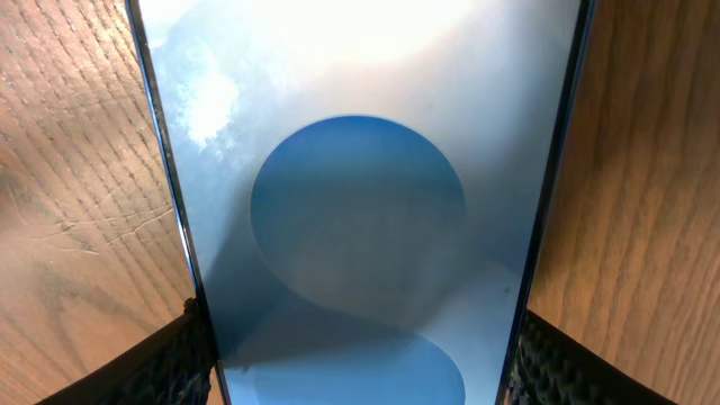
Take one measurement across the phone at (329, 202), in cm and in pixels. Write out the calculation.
Physical span ≈ 8.1 cm
Opposite edges: (174, 202), (548, 202)
Span in pixels = 548 - 174 = 374 px
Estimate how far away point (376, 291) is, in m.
0.086
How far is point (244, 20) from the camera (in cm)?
6.6
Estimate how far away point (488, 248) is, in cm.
8.2
